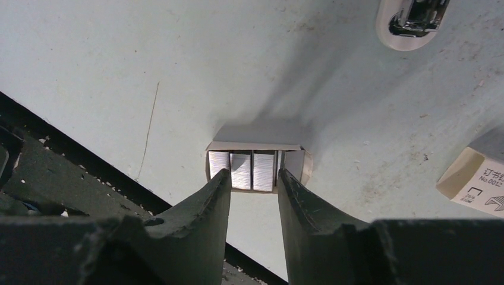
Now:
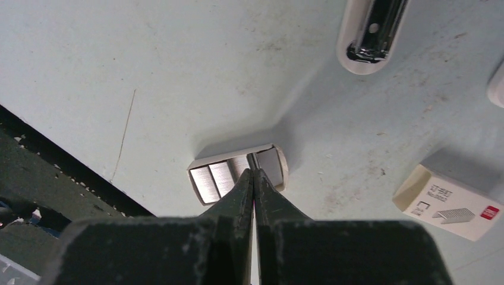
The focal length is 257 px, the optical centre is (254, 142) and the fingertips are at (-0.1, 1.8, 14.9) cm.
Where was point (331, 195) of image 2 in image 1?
[369, 184]
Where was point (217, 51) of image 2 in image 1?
[245, 36]
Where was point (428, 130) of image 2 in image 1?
[478, 109]
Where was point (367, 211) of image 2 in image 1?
[408, 200]
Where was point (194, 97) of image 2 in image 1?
[220, 87]
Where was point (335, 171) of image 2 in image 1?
[373, 158]
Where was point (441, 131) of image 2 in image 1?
[494, 109]
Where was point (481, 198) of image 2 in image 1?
out of view
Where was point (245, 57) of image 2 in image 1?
[275, 40]
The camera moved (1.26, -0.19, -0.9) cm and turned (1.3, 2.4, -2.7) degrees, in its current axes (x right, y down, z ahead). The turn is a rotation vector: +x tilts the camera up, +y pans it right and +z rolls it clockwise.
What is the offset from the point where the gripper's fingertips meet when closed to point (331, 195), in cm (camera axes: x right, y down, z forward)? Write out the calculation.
In image 1: (369, 184)
Lens distortion: small
With the camera's turn undone = (369, 184) rotated by (-1.3, -2.4, 2.7) degrees = (355, 194)
Parallax in x = 355 - 331 = 24 px
Pixels from centre = 355 - 254 = 101 px
Depth = (focal length * move right - pixels from centre * move ahead) / parallax = (257 * 1.26 - 101 * (-0.9)) / 24 = (323.82 - (-90.9)) / 24 = 414.72 / 24 = 17.3 cm
Right of the camera = (x - centre x) * depth / focal length = (331 - 254) * 17.3 / 257 = 5.2 cm
Down from the camera = (y - centre y) * depth / focal length = (195 - 142) * 17.3 / 257 = 3.6 cm
Offset = (right, down, depth) - fingertips = (5.2, 3.6, 17.3) - (-0.1, 1.8, 14.9) = (5.3, 1.8, 2.4) cm
Between the fingers? no
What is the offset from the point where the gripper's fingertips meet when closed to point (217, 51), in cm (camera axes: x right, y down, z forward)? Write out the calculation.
In image 1: (245, 36)
Lens distortion: small
With the camera's turn undone = (245, 36) rotated by (-1.3, -2.4, 2.7) degrees = (239, 42)
Parallax in x = 239 - 217 = 22 px
Pixels from centre = 239 - 254 = -15 px
Depth = (focal length * move right - pixels from centre * move ahead) / parallax = (257 * 1.26 - (-15) * (-0.9)) / 22 = (323.82 - 13.5) / 22 = 310.32 / 22 = 14.1 cm
Right of the camera = (x - centre x) * depth / focal length = (217 - 254) * 14.1 / 257 = -2.0 cm
Down from the camera = (y - centre y) * depth / focal length = (51 - 142) * 14.1 / 257 = -5.0 cm
Offset = (right, down, depth) - fingertips = (-2.0, -5.0, 14.1) - (-0.1, 1.8, 14.9) = (-1.9, -6.8, -0.8) cm
Between the fingers? no
